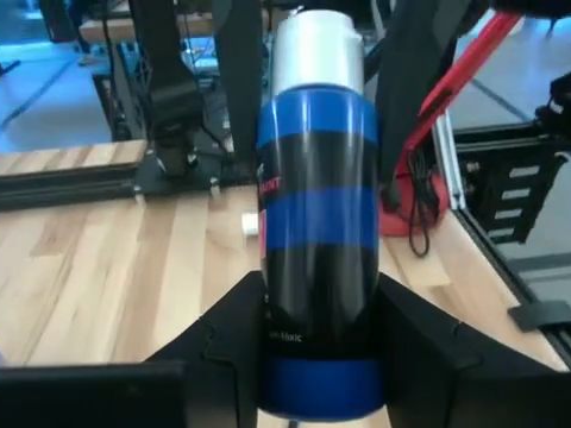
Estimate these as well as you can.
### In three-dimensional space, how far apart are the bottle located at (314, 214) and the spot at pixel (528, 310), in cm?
approximately 35 centimetres

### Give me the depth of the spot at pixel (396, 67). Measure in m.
approximately 0.10 metres

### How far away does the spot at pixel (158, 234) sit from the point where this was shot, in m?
approximately 0.49 metres

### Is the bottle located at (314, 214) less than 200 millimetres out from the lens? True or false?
true

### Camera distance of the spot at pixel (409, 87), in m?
approximately 0.10 metres

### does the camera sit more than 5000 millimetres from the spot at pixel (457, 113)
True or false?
false

